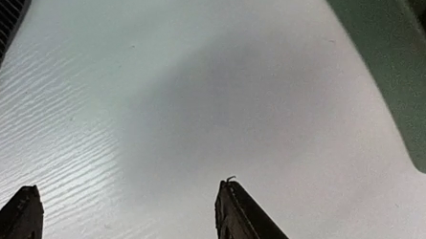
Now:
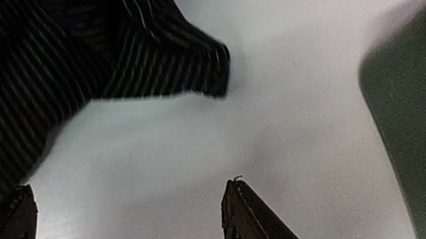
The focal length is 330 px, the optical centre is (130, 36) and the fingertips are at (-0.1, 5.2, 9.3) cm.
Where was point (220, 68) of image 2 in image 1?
out of view
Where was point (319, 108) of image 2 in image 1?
out of view
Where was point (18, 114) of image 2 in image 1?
out of view
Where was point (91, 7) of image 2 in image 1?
out of view
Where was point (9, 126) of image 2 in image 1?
out of view
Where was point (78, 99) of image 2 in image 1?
out of view
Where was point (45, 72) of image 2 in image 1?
out of view
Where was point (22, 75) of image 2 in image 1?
out of view
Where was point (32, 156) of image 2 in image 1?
[17, 5]
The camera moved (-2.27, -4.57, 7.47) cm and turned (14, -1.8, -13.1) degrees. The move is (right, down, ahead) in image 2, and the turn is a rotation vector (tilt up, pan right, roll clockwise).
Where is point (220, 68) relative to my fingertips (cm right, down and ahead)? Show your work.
Same point in image 1: out of view, so can't triangulate
Estimated depth: about 17.7 cm
Right of the camera: about 5.0 cm
Down from the camera: about 1.8 cm
Offset = (right, down, depth) - fingertips = (5.0, 1.8, 17.7) - (-0.1, 5.2, 9.3) = (5.1, -3.4, 8.4) cm
Between the fingers? no
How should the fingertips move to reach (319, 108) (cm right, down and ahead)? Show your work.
Same point in image 1: out of view, so can't triangulate
Estimated depth: about 17.6 cm
Right of the camera: about 11.6 cm
Down from the camera: about 4.4 cm
Offset = (right, down, depth) - fingertips = (11.6, 4.4, 17.6) - (-0.1, 5.2, 9.3) = (11.7, -0.8, 8.3) cm
Between the fingers? no
